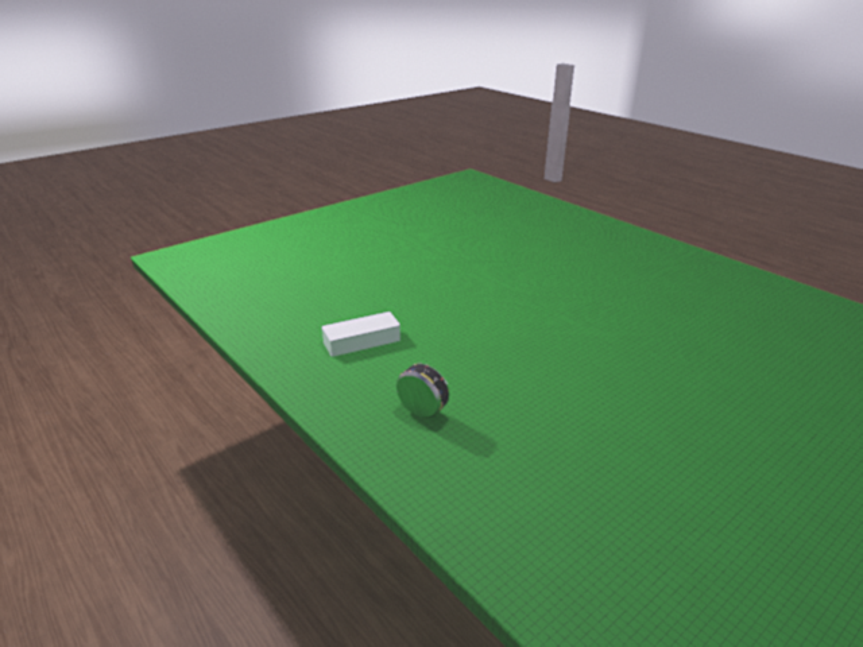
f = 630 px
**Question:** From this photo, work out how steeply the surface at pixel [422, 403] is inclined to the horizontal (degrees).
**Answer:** 90

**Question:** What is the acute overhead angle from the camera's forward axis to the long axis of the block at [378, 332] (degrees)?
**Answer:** 65

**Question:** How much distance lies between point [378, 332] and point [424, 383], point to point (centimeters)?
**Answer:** 24.0

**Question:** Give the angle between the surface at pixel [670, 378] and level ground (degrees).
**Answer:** 0

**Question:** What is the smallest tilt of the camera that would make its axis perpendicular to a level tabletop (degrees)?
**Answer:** 59

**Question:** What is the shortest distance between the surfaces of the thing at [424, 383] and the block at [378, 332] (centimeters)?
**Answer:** 17.1

